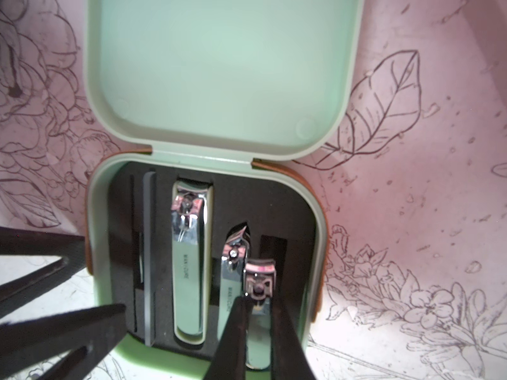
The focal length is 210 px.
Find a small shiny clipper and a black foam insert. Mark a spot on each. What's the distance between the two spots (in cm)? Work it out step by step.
Small shiny clipper: pixel (191, 204), depth ~ 9.4 cm
Black foam insert: pixel (261, 203), depth ~ 9.4 cm
Difference in the image plane ~ 3.1 cm
Depth difference = 9.4 - 9.4 = 0.0 cm
Straight-line distance = sqrt(difference in the image plane**2 + depth difference**2) = sqrt(3.1**2 + 0.0**2) = 3.1 cm
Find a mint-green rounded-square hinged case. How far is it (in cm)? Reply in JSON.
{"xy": [221, 81], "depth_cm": 9.0}
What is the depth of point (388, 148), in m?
0.09
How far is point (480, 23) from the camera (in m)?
0.08
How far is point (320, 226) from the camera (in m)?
0.09
